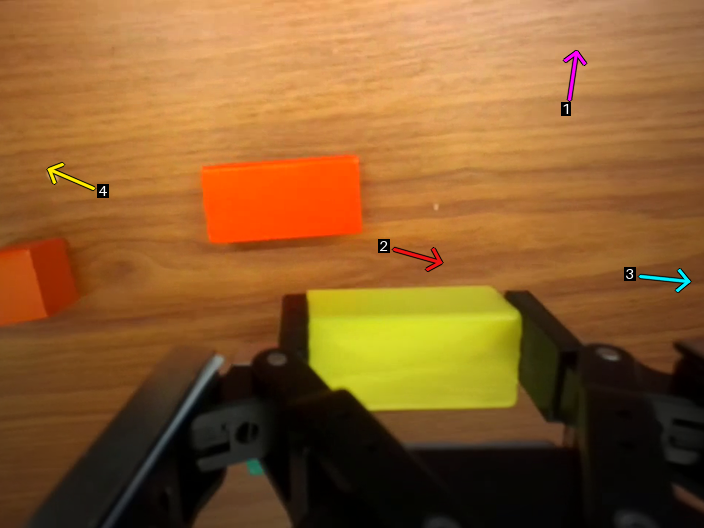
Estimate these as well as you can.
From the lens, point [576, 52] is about 22.0 centimeters away.
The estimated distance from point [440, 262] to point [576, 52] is 9.9 centimeters.
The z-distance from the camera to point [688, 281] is 24.2 centimeters.
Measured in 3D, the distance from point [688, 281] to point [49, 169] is 28.0 centimeters.
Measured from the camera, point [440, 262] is 23.7 centimeters away.
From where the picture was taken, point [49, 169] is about 22.4 centimeters away.
